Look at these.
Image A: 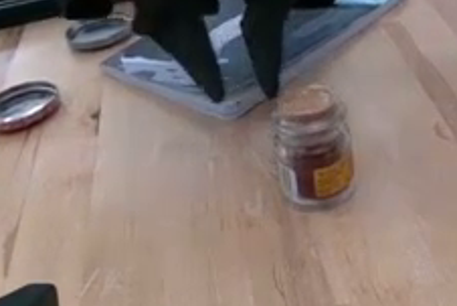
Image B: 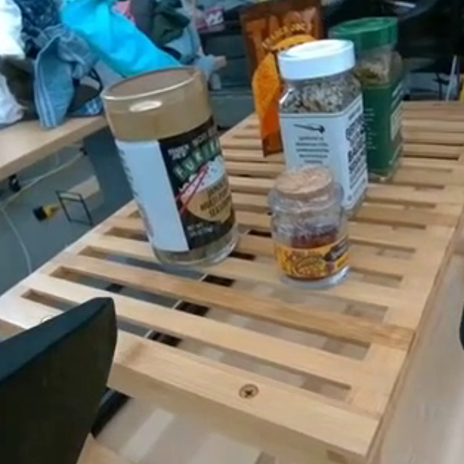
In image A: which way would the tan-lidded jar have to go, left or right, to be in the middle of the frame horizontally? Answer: Left.
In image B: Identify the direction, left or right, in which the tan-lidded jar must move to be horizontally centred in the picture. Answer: Right.
